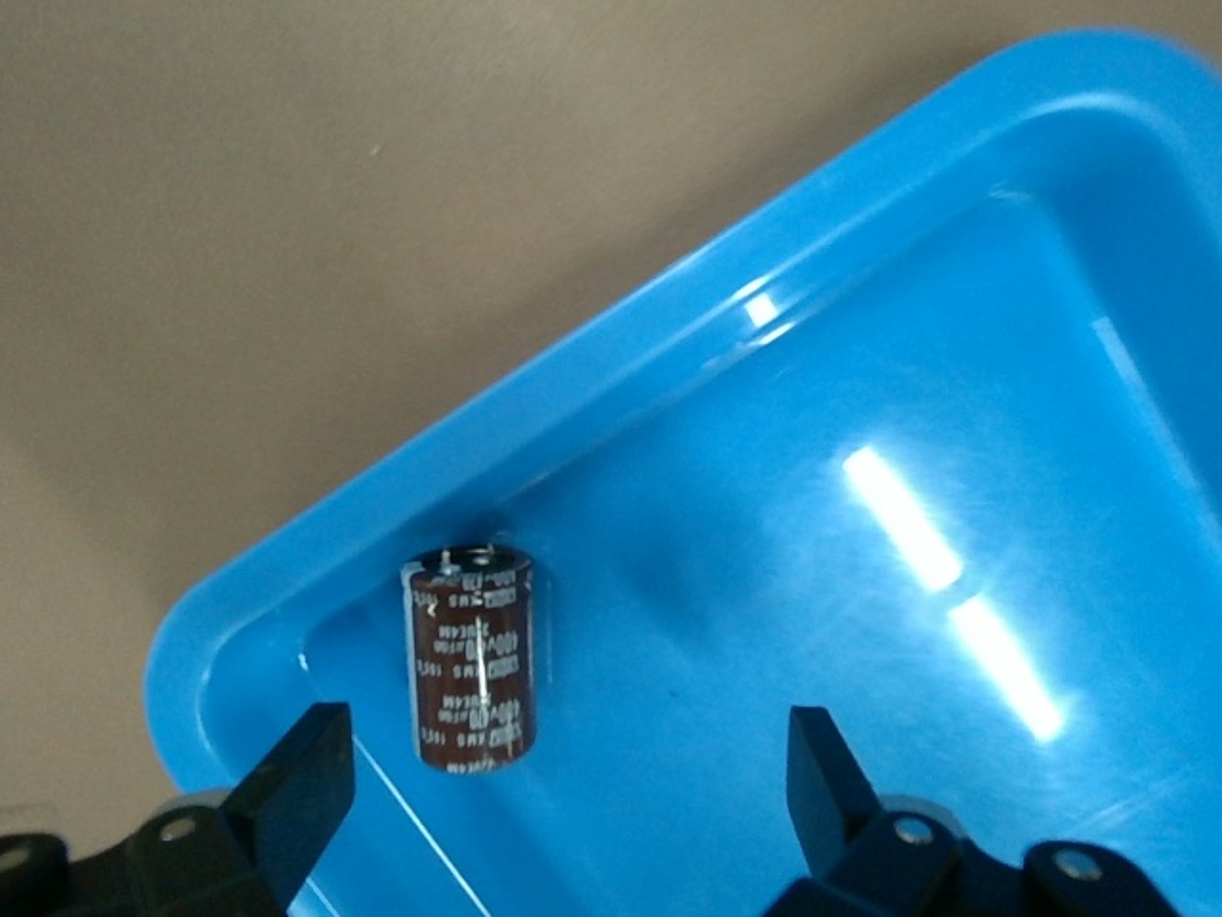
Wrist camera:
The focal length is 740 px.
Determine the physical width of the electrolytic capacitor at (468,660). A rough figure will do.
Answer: 3 centimeters
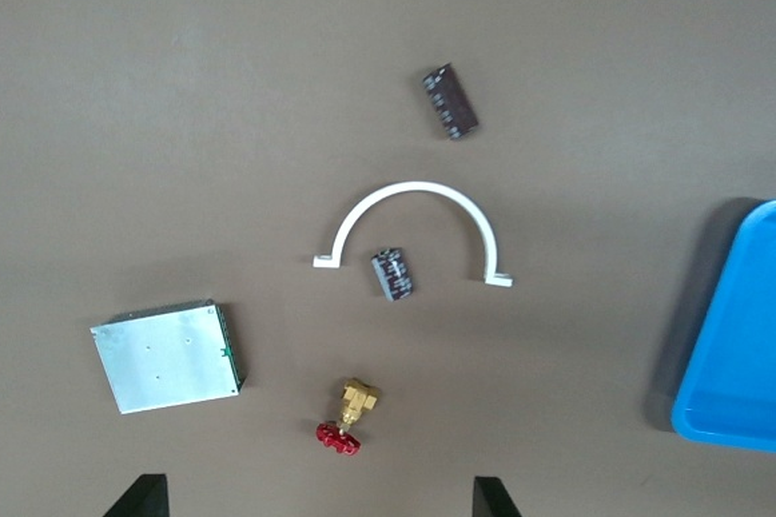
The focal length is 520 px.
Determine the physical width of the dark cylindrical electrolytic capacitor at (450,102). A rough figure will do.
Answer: 3 centimeters
